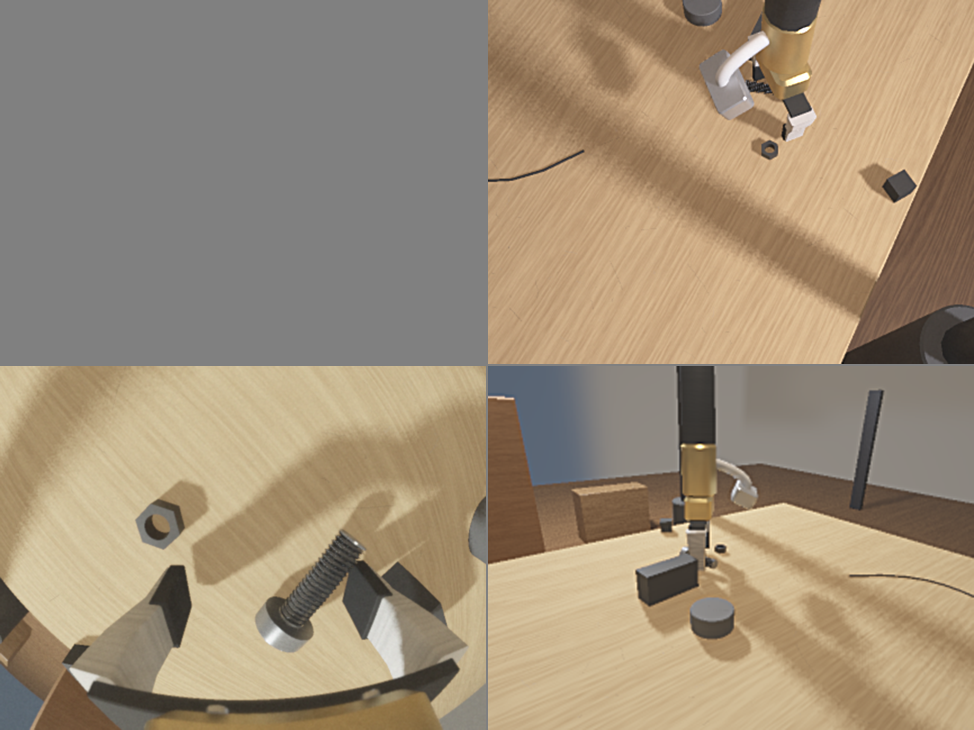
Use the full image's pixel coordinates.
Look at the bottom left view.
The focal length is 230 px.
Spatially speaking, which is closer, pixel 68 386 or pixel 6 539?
pixel 68 386

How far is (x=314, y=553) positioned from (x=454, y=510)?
0.335 feet

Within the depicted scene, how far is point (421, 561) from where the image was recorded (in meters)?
0.114

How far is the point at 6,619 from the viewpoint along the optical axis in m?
0.152

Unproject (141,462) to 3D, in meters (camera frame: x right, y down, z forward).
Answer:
(-0.047, -0.039, 0.092)

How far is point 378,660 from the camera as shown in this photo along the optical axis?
0.506 ft

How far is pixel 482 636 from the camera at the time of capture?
0.164m

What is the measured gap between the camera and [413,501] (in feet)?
0.324

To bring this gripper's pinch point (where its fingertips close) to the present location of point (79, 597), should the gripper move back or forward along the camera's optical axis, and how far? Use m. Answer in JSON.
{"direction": "forward", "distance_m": 0.019}

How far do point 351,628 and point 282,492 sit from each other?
103 mm

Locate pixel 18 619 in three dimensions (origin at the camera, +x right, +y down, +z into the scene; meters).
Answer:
(-0.282, 0.090, 0.176)

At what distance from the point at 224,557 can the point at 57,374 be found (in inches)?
5.60

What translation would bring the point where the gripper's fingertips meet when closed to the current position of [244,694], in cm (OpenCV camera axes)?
(-1.2, 10.8, 6.1)

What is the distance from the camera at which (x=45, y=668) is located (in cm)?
149.4

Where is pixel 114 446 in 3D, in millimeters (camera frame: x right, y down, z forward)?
(-61, -48, 88)

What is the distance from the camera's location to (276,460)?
0.305ft

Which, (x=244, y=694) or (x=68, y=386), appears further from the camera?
(x=244, y=694)

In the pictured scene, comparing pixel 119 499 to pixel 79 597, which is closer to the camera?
pixel 119 499

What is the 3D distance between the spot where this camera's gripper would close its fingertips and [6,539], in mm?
198

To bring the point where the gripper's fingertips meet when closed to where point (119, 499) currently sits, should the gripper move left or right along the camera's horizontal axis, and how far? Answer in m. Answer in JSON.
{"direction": "left", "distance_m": 0.074}

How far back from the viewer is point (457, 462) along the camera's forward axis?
0.284ft

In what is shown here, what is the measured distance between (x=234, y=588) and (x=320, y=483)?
6.9 cm

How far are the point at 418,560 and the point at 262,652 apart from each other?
0.392 feet

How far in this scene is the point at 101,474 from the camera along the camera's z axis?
0.094 meters

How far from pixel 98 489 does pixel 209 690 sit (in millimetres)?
172
